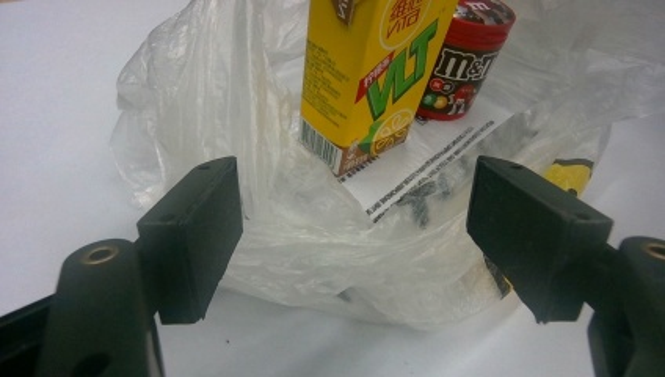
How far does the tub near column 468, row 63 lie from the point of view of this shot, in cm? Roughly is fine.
about 22 cm
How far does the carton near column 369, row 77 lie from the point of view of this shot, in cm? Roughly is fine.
about 16 cm
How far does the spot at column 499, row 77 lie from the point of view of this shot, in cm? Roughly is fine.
about 29 cm
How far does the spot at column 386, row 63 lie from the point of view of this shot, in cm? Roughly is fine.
about 16 cm
